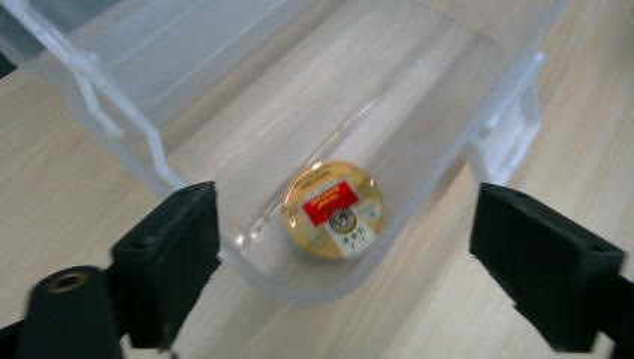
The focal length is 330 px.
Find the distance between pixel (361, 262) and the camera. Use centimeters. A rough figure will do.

It's 23 centimeters away.

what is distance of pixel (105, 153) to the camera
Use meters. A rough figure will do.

Roughly 0.27 meters from the viewpoint.

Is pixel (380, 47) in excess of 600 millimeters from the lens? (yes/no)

no

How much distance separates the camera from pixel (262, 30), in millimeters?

About 325 millimeters from the camera.

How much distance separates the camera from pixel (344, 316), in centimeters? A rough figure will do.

Maybe 22 centimeters.

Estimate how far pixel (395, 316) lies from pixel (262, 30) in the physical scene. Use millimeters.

Estimated: 286 millimeters.

